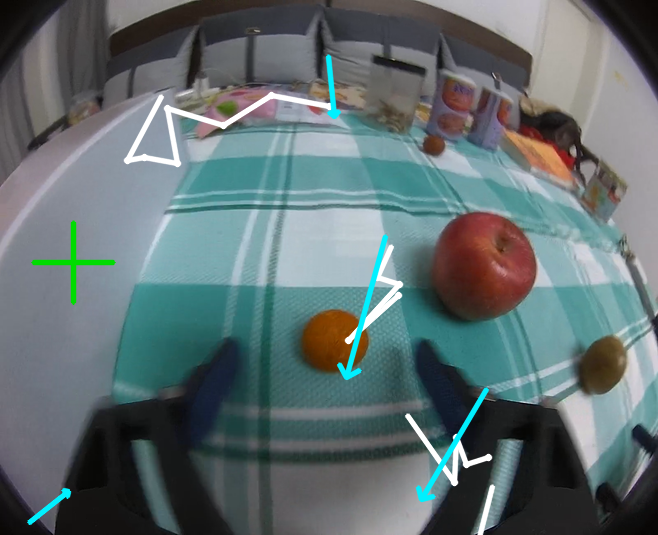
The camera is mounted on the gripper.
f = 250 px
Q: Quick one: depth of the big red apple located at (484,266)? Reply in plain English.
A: Relative to the camera, the big red apple located at (484,266) sits at a depth of 4.4 in.
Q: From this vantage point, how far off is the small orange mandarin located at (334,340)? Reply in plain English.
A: Looking through the camera, the small orange mandarin located at (334,340) is about 4.4 in away.
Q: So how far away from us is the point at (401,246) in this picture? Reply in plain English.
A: In this image, the depth of the point at (401,246) is roughly 7.1 in.
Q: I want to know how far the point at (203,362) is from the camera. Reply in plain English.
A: From the lens, the point at (203,362) is about 4.7 in away.
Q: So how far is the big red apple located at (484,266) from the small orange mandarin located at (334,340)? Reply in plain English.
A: The estimated distance from the small orange mandarin located at (334,340) to the big red apple located at (484,266) is 3.3 in.
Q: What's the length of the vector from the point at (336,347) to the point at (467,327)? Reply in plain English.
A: The distance of the point at (336,347) from the point at (467,327) is about 3.6 in.
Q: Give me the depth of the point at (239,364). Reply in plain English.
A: The distance between the lens and the point at (239,364) is 4.7 in.
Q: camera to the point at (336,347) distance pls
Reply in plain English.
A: From the viewpoint of this photo, the point at (336,347) is 4.3 in away.
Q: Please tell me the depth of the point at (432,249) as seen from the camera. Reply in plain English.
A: The point at (432,249) has a depth from the camera of 7.1 in.
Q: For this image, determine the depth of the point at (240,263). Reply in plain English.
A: Measured from the camera, the point at (240,263) is 6.4 in away.
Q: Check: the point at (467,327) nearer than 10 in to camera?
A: Yes.
